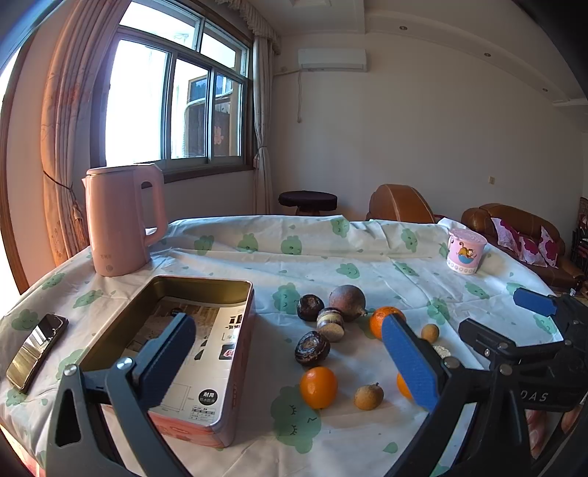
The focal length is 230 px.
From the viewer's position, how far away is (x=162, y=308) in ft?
0.922

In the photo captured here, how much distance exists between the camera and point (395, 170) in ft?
7.267

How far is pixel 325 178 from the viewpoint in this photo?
248.3 centimetres

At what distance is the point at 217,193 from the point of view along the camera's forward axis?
182.7cm

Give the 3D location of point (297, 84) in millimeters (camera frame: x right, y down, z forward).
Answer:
(118, -1984, 2127)

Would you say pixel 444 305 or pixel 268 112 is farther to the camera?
pixel 268 112

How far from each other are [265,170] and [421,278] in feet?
7.268

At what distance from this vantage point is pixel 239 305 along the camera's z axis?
299mm

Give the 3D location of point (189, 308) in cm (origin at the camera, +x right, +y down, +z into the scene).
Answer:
(-13.8, 8.2, 29.1)

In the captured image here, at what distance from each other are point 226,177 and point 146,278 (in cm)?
174.8

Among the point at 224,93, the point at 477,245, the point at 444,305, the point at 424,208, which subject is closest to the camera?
the point at 444,305

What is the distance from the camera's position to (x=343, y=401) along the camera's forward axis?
0.561 feet

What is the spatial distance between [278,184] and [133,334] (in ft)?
8.469

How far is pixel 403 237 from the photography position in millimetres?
488

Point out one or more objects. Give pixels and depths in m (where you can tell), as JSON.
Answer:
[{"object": "open pink tin box", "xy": [205, 354], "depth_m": 0.219}, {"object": "pink kettle", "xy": [121, 220], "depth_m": 0.345}, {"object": "phone", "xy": [37, 350]}]

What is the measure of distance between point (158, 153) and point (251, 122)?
1254 millimetres

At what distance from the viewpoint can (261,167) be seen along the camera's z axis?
7.556ft

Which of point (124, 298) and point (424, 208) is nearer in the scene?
point (124, 298)
